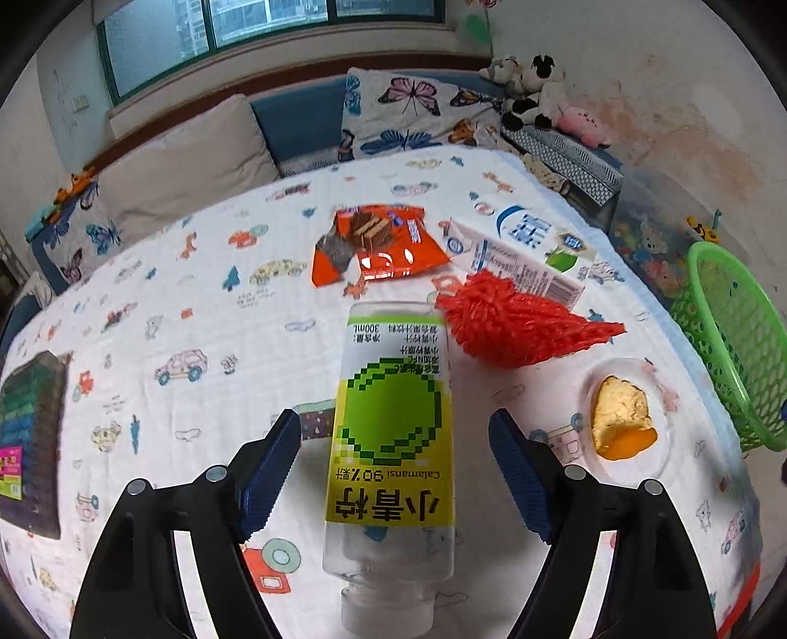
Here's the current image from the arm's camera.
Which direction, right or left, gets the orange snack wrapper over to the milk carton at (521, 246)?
Right.

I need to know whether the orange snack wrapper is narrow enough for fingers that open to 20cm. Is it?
Yes.

